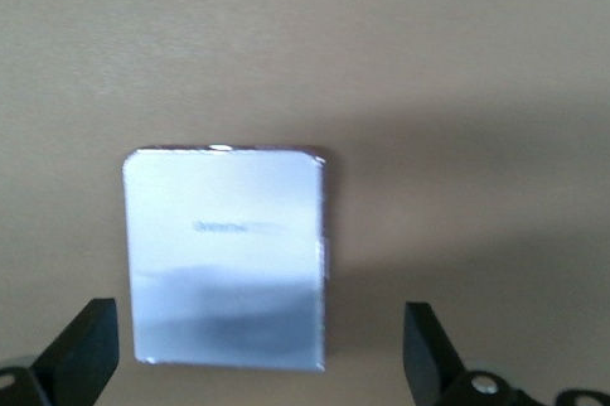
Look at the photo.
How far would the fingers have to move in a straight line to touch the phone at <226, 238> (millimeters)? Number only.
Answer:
31
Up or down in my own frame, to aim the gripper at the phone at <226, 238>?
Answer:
up
